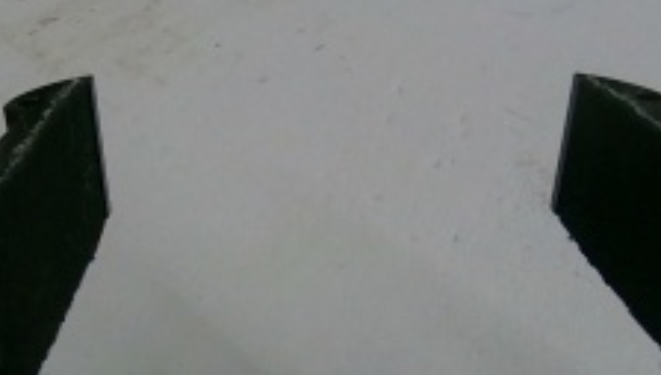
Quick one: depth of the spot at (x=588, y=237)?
0.108 meters from the camera.
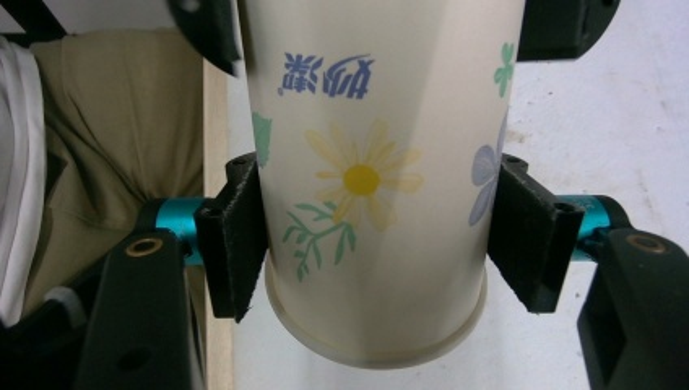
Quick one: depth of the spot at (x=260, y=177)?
0.091 meters from the camera.
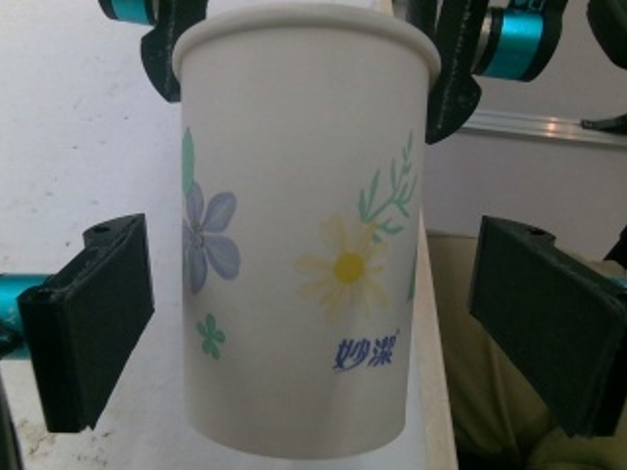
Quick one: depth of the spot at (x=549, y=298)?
0.086 meters from the camera.
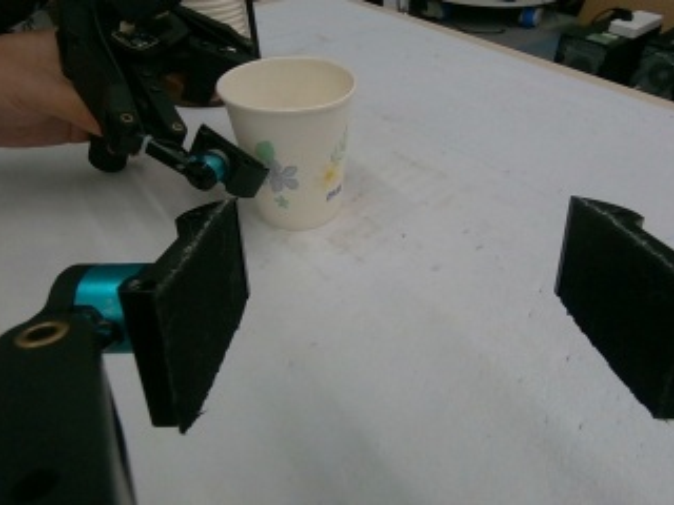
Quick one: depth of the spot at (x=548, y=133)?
0.359 meters from the camera.
